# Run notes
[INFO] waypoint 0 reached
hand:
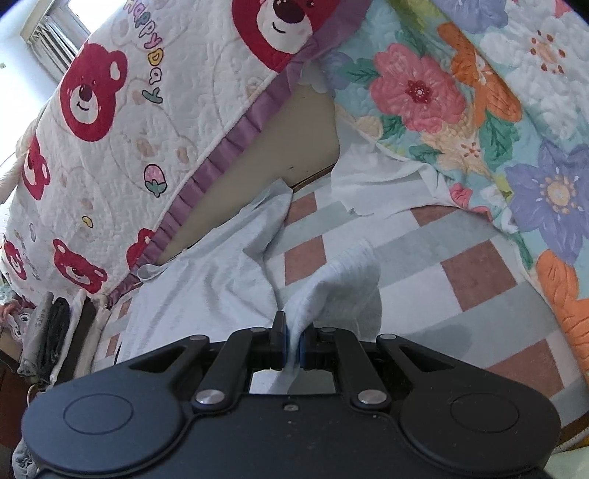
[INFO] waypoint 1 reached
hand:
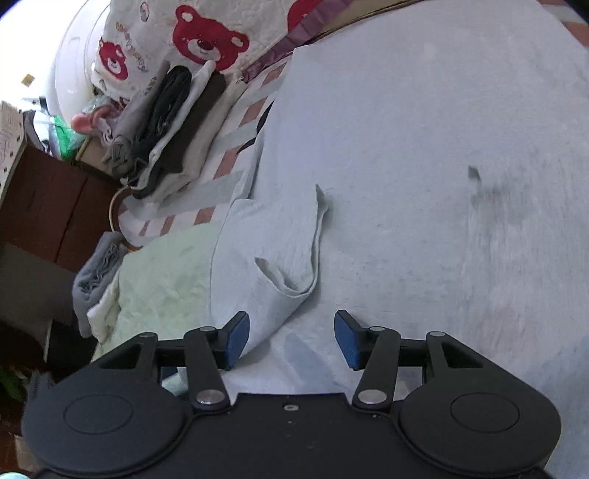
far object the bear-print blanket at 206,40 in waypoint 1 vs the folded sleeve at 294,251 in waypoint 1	bear-print blanket
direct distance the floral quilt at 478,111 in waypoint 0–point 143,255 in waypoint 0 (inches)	32
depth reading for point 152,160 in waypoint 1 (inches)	19
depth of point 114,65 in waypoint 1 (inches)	29
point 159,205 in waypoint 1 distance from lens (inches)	28
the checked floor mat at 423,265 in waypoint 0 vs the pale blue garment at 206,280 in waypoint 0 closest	checked floor mat
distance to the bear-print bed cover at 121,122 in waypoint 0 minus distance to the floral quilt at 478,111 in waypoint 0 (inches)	6
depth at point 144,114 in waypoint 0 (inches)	17
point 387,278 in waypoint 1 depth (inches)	7
